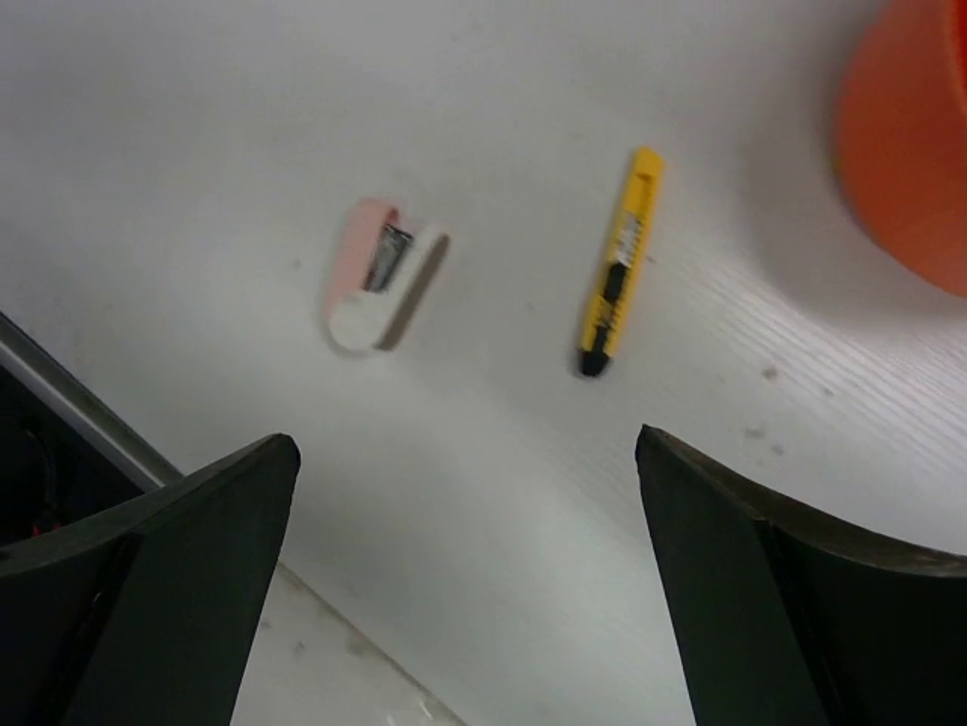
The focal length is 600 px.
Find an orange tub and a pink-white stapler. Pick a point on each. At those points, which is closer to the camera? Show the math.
Orange tub: pixel (901, 121), depth: about 18.6 cm
Pink-white stapler: pixel (384, 271), depth: about 25.4 cm
Comparison: 18.6 < 25.4
Closer: orange tub
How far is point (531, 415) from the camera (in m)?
0.267
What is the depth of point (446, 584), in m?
0.270
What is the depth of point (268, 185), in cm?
28.7
